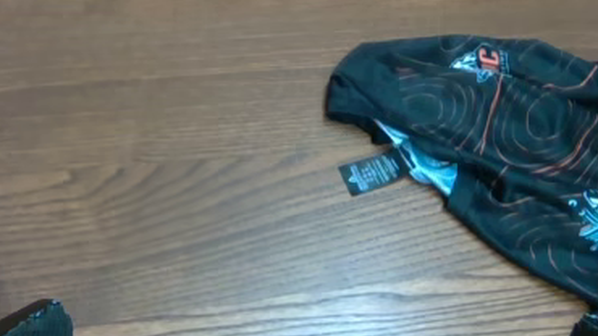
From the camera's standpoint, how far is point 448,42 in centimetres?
48.6

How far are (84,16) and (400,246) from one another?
36.1cm

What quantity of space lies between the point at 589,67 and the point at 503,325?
0.894 feet

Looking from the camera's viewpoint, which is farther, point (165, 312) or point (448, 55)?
point (448, 55)

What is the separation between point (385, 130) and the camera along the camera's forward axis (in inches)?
17.62

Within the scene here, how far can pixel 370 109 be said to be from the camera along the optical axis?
1.482 feet

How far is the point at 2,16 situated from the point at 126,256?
0.277 m

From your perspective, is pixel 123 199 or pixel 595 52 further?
pixel 595 52

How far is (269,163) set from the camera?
434mm

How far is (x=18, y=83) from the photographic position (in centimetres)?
45.5

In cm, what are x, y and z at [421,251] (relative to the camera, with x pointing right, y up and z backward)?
(9.4, -6.4, -40.4)

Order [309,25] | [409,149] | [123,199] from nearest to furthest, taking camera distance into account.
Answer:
[123,199] < [409,149] < [309,25]

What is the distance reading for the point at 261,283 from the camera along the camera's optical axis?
0.381 meters

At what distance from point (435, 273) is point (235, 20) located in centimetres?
30.4

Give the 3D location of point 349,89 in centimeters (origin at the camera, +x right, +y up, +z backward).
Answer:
(4.5, 6.9, -45.9)

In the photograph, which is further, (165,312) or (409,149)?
(409,149)

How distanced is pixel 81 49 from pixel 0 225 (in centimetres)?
17.6

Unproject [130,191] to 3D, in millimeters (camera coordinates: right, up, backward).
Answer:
(-129, -18, -410)

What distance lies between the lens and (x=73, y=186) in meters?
0.408

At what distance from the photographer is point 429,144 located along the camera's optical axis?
0.439 m

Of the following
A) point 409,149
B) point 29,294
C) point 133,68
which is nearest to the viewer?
point 29,294

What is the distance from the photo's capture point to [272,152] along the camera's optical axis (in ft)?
1.442

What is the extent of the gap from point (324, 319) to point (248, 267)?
66 mm
